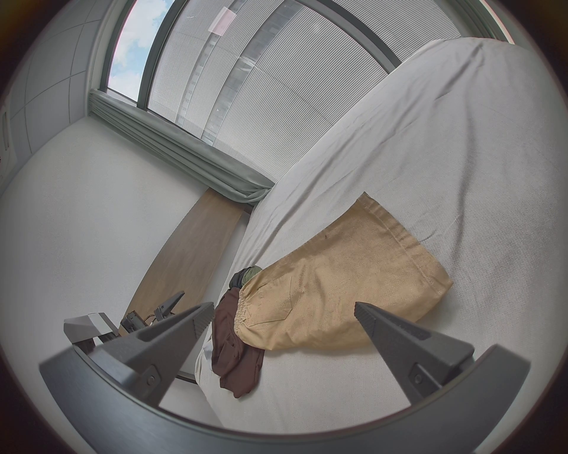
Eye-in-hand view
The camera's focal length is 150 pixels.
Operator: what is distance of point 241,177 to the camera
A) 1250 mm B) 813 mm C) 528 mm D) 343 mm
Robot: A
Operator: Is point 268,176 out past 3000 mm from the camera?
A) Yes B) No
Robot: B
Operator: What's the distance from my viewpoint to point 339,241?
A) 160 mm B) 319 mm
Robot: B
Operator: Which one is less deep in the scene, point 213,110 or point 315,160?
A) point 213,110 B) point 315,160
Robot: B
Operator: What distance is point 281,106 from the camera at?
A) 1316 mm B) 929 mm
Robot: B
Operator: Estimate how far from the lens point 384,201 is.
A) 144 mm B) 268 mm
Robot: B
